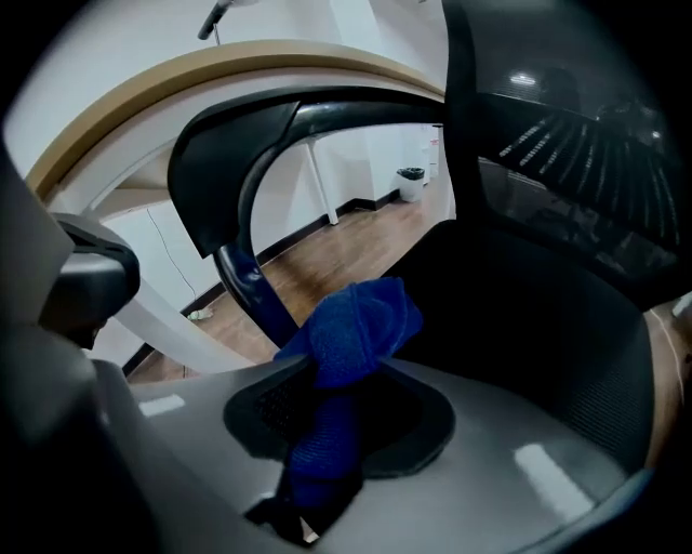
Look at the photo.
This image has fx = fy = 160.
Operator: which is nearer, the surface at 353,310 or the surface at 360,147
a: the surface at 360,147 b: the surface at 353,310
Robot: b
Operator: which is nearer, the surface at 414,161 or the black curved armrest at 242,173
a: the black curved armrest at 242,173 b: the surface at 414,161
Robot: a
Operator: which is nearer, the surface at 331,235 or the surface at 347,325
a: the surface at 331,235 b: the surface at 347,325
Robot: b
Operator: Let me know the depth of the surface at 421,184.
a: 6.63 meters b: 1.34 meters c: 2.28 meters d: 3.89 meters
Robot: b
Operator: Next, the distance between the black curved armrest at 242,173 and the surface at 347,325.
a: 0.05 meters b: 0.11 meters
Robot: b
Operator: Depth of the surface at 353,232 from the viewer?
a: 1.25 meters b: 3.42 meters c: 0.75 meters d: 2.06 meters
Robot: a
